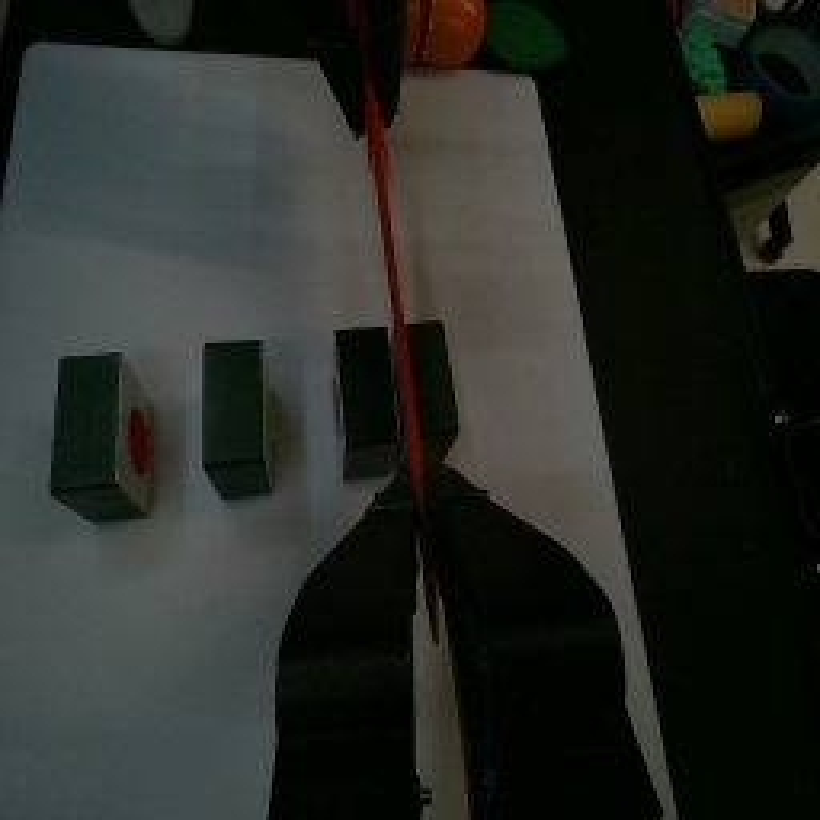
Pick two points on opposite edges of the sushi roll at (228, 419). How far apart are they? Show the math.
Real span ≈ 1.9 cm
Opposite edges: (203, 422), (264, 417)
Span in pixels = √((264 − 203)² + (422 − 417)²) = 61 px
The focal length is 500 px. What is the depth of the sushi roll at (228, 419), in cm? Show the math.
Distance from the camera = focal length × real span / span in pixels = 500 × 1.9 / 61 = 15.6 cm
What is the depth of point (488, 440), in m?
0.214
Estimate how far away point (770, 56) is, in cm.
51.6
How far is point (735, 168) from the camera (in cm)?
48.2
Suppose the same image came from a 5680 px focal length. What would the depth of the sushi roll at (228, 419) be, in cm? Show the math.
Distance from the camera = focal length × real span / span in pixels = 5680 × 1.9 / 61 = 176.9 cm
